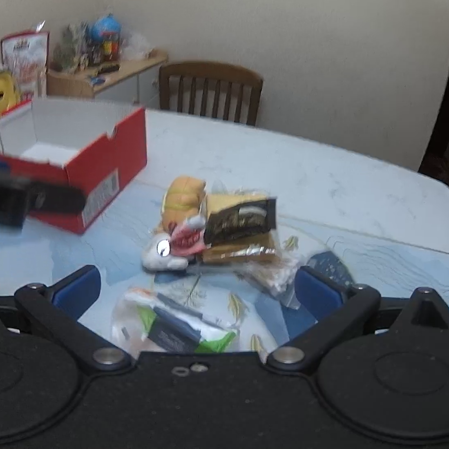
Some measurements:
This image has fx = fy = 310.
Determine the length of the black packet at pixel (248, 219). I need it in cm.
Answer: roughly 7.9 centimetres
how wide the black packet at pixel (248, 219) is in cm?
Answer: roughly 3.7 centimetres
